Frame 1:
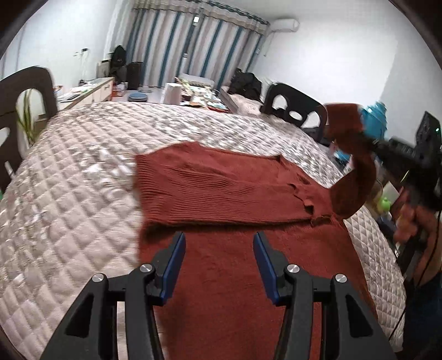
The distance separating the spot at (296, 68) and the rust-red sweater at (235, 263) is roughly 3320 millimeters.
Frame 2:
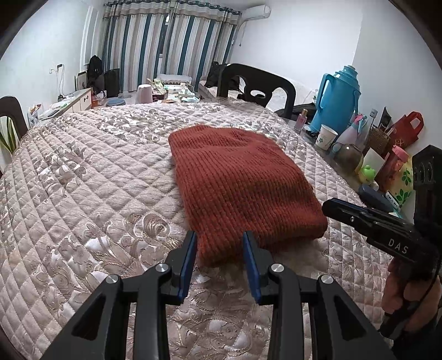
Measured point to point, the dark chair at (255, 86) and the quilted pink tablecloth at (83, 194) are 709 millimeters apart.
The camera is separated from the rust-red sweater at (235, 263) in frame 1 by 160 millimeters.
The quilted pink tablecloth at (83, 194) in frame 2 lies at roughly 179 millimeters from the camera.
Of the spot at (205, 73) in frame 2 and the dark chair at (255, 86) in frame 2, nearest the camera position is the dark chair at (255, 86) in frame 2.
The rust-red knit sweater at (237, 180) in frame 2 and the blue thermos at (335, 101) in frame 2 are 633 millimeters apart.
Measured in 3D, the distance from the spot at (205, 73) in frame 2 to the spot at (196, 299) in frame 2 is 4475 millimeters.
